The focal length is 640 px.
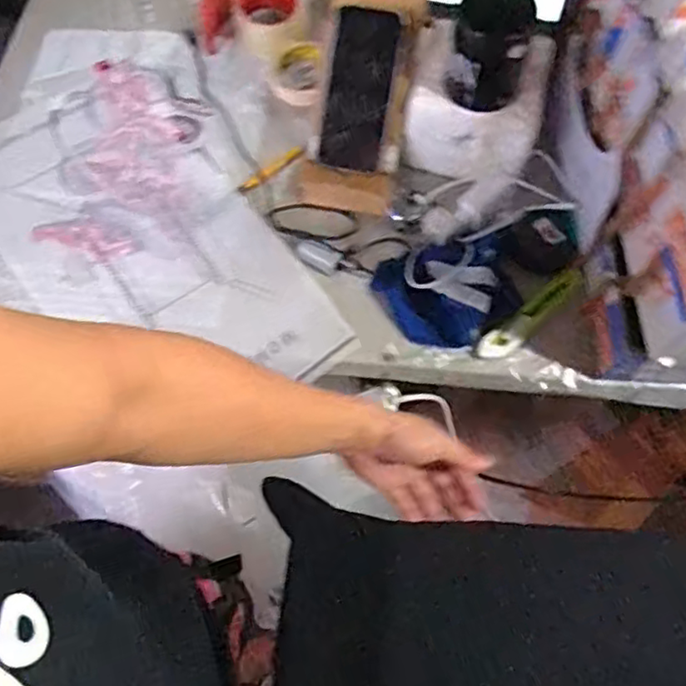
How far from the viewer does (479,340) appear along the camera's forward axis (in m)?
0.688

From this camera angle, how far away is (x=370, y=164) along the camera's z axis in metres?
0.762

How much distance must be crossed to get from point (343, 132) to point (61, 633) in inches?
24.72

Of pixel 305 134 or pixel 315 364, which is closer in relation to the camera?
pixel 315 364

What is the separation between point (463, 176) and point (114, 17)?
1.952 feet

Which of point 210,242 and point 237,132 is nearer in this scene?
point 210,242

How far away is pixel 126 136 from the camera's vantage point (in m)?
0.837

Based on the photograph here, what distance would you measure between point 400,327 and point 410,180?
0.584 ft

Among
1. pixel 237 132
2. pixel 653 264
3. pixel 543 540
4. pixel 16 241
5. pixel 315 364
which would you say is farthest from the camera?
pixel 237 132

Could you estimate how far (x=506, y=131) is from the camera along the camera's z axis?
27.97 inches

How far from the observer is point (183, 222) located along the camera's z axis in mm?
767

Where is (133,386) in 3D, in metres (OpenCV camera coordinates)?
(-0.124, 0.026, 0.378)

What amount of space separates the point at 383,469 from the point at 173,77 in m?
0.625

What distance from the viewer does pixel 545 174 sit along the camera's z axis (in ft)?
2.411

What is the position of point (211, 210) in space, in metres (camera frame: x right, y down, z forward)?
(-0.159, -0.160, 0.771)

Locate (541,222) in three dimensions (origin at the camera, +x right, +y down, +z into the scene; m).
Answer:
(0.224, -0.136, 0.720)

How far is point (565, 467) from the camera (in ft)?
4.721

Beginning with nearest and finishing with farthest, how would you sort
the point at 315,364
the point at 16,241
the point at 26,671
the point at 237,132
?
the point at 26,671 → the point at 315,364 → the point at 16,241 → the point at 237,132

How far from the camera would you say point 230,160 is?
0.830 metres

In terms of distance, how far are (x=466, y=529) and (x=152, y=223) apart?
506mm

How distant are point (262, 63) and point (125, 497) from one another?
0.602 metres

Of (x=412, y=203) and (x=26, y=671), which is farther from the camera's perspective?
(x=412, y=203)

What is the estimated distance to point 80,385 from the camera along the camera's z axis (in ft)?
1.094
